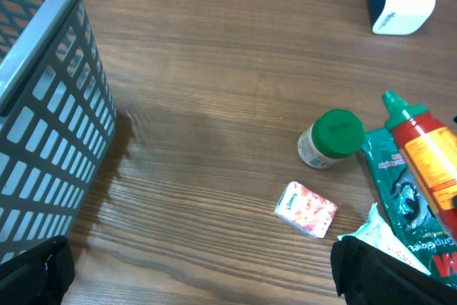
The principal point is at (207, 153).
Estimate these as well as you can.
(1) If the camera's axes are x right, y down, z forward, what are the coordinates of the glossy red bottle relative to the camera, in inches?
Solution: (8.6, 0.2, 10.0)
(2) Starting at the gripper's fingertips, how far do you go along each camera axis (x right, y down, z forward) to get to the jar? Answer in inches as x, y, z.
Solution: (6.6, -2.0, 10.8)
